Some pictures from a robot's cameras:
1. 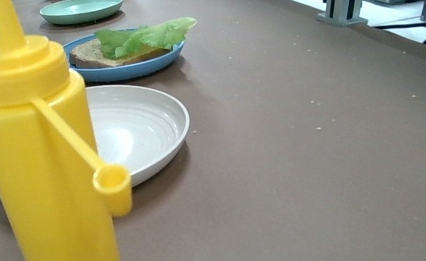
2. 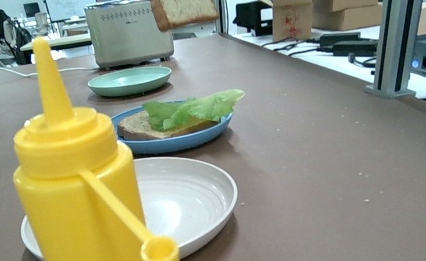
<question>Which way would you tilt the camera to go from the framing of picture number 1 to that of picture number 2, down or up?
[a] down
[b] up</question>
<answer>[b] up</answer>
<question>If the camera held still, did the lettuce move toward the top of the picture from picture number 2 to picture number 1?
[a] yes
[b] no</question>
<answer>[a] yes</answer>
